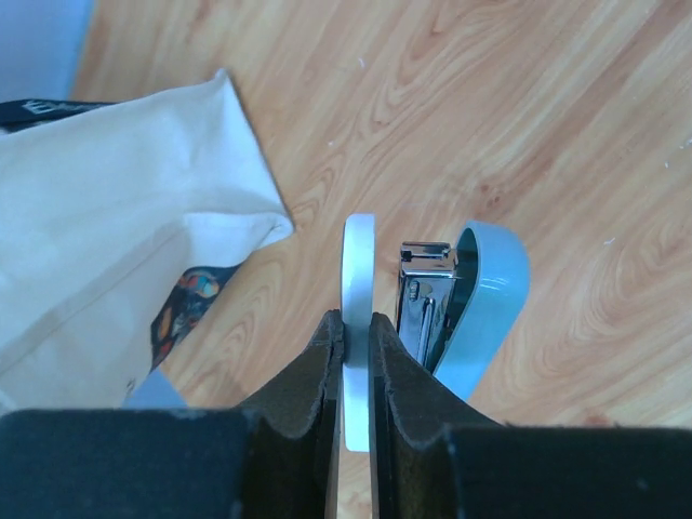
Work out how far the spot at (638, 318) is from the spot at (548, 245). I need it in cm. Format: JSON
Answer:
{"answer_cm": 7.0}
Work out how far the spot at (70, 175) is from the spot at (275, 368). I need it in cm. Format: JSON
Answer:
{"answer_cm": 24.6}
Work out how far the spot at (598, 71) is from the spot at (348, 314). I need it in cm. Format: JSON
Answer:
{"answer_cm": 23.8}
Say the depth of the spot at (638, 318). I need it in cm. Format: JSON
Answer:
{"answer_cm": 28.4}
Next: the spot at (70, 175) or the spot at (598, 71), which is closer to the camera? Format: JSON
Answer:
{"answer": "spot at (598, 71)"}
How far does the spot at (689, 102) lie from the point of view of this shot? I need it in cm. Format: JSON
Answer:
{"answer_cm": 24.8}
